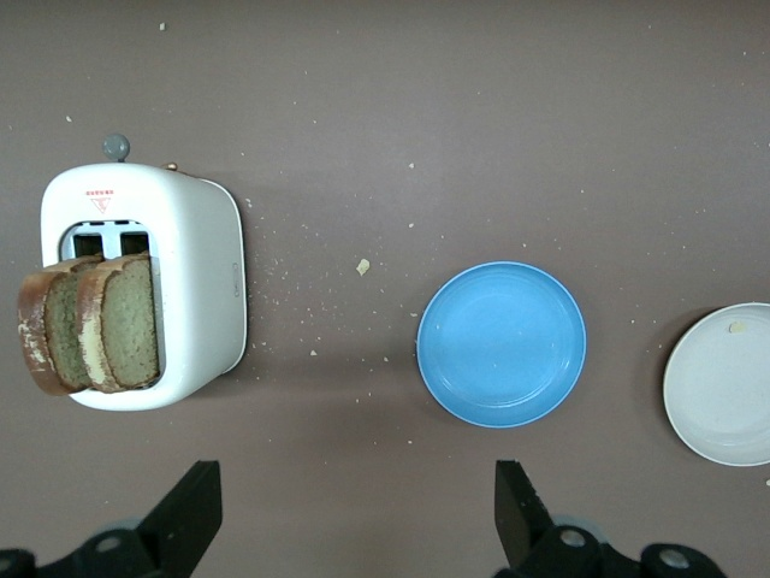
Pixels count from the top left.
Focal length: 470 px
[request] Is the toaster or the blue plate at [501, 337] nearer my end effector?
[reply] toaster
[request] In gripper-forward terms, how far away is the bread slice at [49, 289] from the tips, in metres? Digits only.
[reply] 0.185
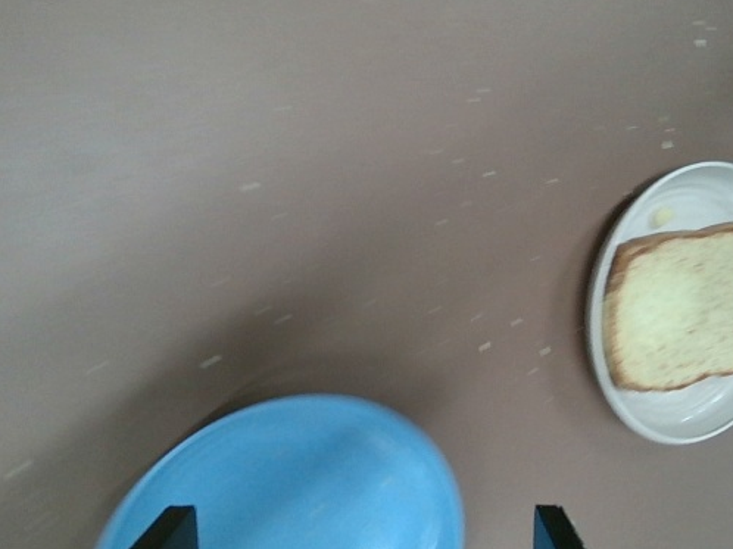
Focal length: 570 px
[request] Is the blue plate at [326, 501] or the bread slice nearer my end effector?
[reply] blue plate
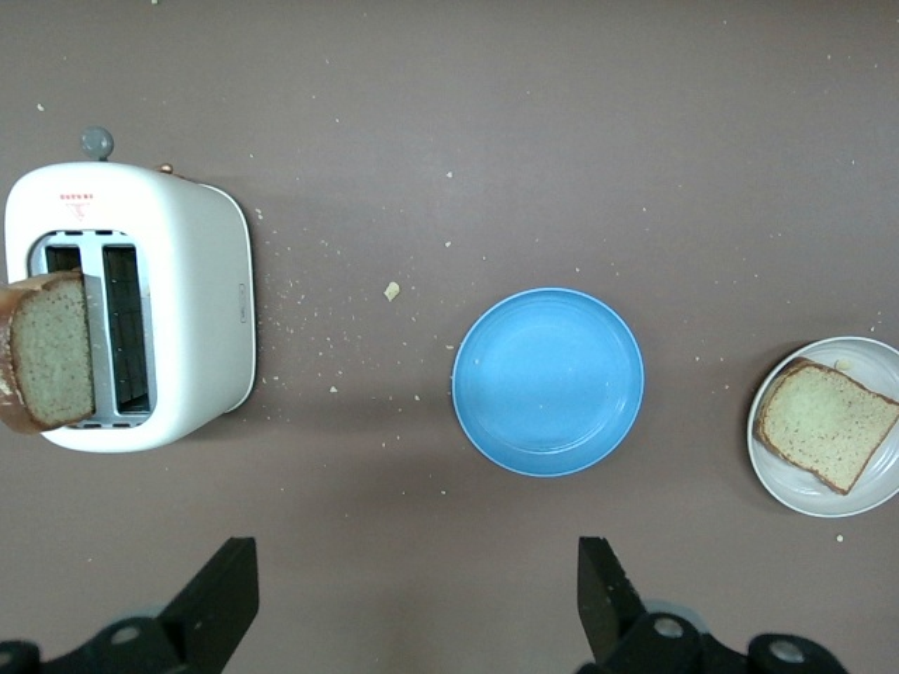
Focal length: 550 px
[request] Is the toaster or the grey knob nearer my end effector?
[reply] toaster
